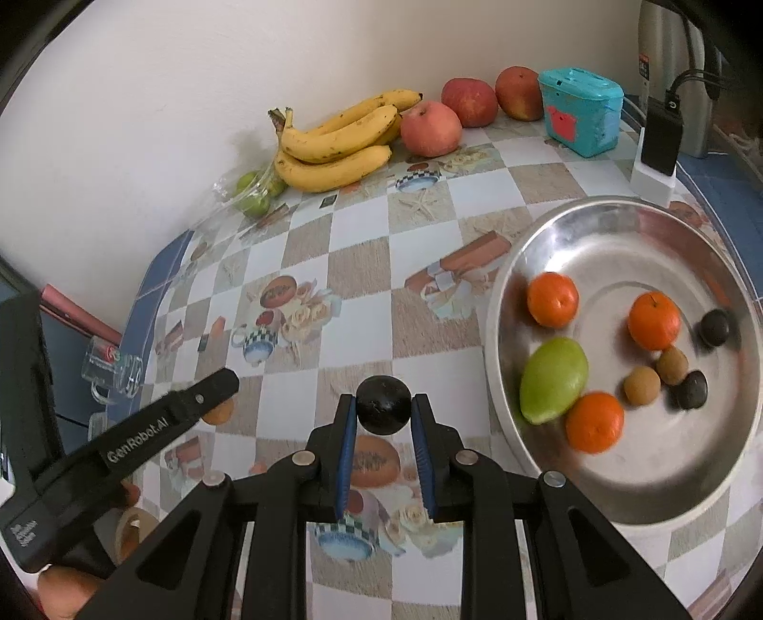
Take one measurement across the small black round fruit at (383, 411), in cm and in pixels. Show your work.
True size: about 2.5 cm
Edges: (383, 375), (383, 434)
Size in pixels = 434 - 375 = 59 px
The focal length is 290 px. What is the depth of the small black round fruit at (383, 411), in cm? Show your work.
Distance from the camera = focal length * true size / size in pixels = 290 * 2.5 / 59 = 12.3 cm
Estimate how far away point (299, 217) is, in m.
0.345
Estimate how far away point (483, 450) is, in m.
0.166
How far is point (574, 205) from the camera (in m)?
0.169
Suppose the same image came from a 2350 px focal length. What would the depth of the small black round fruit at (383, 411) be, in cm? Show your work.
Distance from the camera = focal length * true size / size in pixels = 2350 * 2.5 / 59 = 99.6 cm
